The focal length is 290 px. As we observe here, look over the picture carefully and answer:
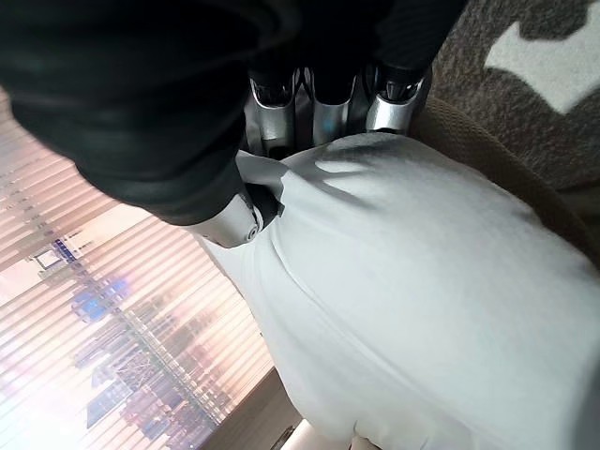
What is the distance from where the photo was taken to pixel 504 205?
0.318 ft

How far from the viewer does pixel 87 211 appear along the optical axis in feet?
3.455

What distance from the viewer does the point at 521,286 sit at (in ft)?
0.277

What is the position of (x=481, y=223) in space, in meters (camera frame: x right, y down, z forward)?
(0.060, -0.005, 0.092)

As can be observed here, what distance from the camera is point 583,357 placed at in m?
0.075

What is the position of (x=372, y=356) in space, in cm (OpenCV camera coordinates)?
(3.0, 4.1, 10.3)

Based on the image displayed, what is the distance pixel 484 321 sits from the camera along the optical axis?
8.5cm

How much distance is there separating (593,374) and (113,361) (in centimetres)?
121.2

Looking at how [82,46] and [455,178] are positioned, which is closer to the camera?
[82,46]

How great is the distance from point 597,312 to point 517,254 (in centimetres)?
2.3

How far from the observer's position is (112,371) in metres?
1.005

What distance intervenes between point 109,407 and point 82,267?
47.6cm

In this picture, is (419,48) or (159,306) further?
(159,306)

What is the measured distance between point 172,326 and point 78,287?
340 millimetres

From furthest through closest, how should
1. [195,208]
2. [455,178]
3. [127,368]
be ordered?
[127,368] > [455,178] > [195,208]

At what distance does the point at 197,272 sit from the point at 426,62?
3.767ft

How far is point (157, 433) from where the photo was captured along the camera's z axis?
3.332 ft

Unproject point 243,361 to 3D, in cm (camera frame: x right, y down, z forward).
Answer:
(-16.7, 48.0, 116.3)

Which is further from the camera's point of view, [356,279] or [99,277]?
[99,277]

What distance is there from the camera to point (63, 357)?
37.99 inches

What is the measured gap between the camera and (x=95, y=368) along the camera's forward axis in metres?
0.989

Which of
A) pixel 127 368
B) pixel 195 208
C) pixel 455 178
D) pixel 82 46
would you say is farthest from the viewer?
pixel 127 368

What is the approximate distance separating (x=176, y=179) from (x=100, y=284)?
117.3 centimetres
